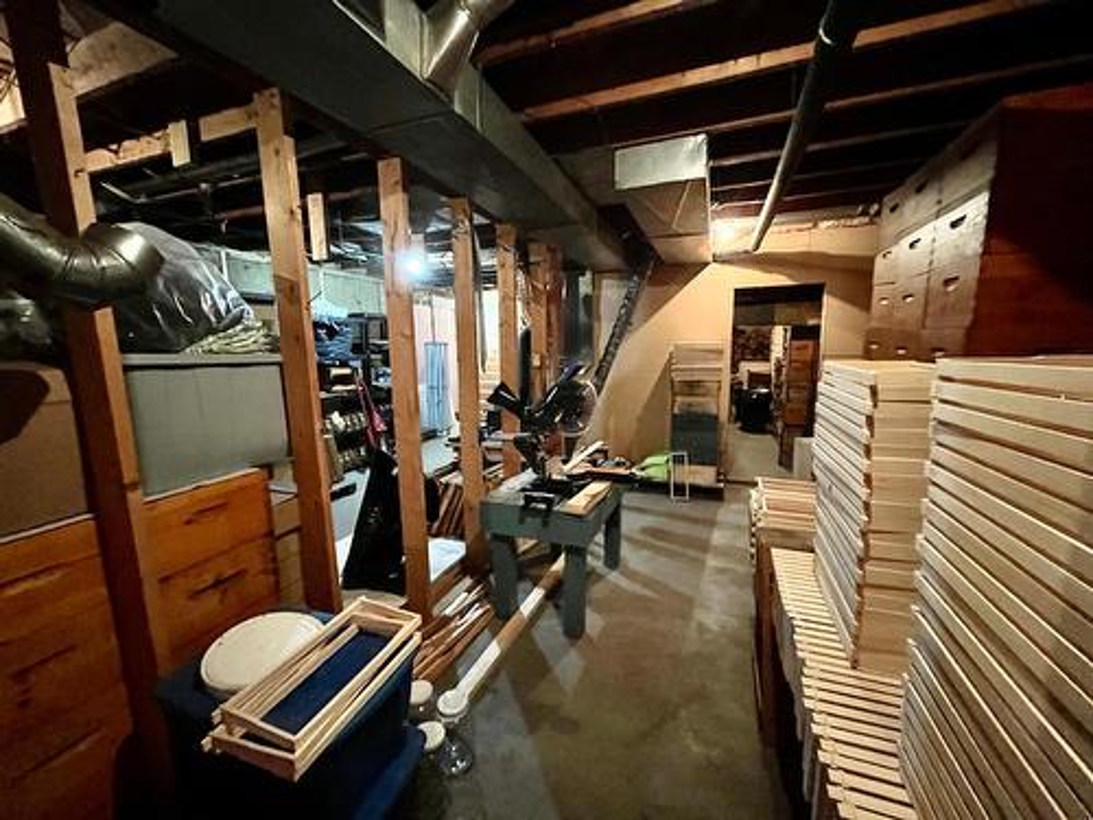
check: width of the wood plank at pixel <298, 348> < 0.04m?
A: No
B: Yes
Answer: A
If I'm looking through this camera, how far away is the wood plank at pixel <298, 348>?
A: 0.78m
B: 0.38m
C: 1.57m
D: 0.19m
Answer: C
